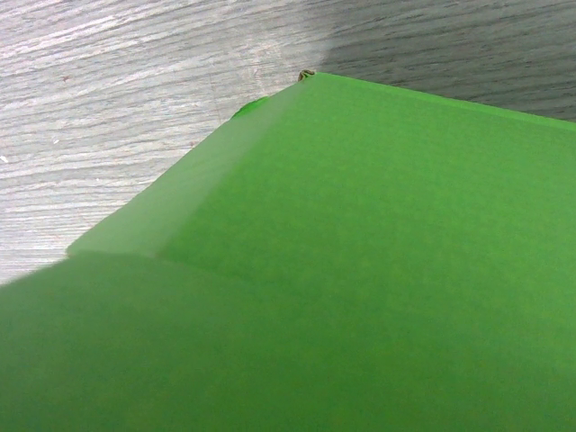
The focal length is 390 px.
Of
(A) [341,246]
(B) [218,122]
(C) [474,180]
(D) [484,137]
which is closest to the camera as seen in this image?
(A) [341,246]

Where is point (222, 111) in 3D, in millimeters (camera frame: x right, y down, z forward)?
(-23, -36, 134)

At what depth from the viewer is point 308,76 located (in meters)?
0.117

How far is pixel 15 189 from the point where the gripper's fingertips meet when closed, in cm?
13.9

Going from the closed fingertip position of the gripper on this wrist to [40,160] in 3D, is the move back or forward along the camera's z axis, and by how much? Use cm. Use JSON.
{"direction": "forward", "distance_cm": 2.2}

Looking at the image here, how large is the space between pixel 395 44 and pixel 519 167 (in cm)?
5.0

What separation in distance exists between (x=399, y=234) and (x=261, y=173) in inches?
0.95

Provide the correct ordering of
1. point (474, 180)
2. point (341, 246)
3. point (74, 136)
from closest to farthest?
point (341, 246)
point (474, 180)
point (74, 136)

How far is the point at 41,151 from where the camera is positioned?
0.168m

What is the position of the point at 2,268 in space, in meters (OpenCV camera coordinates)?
(-0.177, 0.033, 0.237)

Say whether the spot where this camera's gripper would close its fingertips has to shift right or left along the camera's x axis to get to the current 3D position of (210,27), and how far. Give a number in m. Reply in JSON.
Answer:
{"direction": "left", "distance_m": 0.020}

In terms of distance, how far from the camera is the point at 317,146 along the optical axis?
2.99 inches

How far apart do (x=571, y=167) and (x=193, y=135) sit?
0.115m

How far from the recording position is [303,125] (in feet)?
0.276

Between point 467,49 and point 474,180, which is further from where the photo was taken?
point 467,49

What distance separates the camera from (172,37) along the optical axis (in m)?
0.123

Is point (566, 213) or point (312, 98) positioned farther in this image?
point (312, 98)

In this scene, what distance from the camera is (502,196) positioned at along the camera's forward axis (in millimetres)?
70

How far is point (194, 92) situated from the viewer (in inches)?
5.22

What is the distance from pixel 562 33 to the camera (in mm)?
98

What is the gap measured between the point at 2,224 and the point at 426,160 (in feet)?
0.742

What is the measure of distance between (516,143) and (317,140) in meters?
0.051

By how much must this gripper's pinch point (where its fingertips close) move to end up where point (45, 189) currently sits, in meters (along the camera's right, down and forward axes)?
(-0.111, -0.031, 0.033)

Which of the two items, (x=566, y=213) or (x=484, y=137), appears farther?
(x=484, y=137)

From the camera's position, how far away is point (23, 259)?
8.84 inches

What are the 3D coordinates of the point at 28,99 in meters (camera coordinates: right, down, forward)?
(-0.103, -0.046, 0.152)

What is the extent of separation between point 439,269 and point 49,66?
153 mm
